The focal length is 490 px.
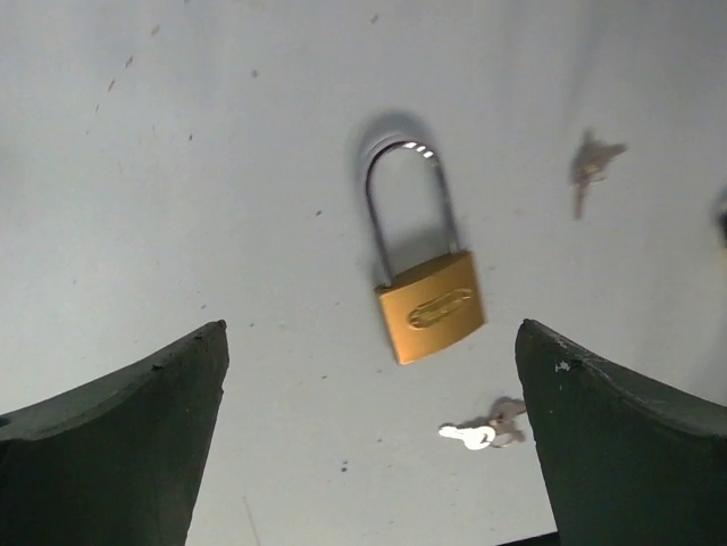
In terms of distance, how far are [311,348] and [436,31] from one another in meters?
0.17

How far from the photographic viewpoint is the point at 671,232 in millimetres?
334

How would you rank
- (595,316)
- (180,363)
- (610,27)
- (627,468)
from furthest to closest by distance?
(595,316) → (610,27) → (180,363) → (627,468)

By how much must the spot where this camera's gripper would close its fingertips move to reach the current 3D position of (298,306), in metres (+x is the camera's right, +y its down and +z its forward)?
(-0.034, -0.003, 0.092)

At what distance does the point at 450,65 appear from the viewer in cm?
23.7

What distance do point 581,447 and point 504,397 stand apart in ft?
0.73

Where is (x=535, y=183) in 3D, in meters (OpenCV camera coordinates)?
(0.098, -0.051, 0.277)

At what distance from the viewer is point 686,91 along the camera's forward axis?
0.992ft

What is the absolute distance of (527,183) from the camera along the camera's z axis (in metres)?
0.27

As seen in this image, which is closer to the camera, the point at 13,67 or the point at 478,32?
the point at 13,67

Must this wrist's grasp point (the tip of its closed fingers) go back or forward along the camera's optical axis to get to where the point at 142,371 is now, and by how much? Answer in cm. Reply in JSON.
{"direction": "back", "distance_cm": 4.4}

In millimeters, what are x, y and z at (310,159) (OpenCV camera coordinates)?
(-24, -52, 224)

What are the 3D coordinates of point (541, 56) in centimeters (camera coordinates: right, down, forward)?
(9.4, -11.4, 25.5)

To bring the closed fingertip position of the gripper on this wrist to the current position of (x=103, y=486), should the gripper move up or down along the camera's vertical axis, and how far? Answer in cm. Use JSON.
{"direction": "down", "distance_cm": 1.7}

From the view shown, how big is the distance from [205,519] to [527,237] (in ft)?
0.77

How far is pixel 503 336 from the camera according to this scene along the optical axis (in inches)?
11.79

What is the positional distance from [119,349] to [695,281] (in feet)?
1.27

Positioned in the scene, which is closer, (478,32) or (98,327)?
(98,327)

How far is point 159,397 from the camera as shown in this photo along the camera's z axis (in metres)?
0.10

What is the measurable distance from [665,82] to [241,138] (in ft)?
0.85

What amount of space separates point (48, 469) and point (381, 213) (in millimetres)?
192

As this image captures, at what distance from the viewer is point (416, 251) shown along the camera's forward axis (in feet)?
0.85

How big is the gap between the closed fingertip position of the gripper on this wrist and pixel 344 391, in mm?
126

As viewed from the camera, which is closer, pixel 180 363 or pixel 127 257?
pixel 180 363

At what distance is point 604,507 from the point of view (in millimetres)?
91

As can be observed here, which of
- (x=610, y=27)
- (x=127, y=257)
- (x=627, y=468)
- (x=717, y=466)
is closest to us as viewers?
(x=717, y=466)

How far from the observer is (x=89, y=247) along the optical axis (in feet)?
0.65
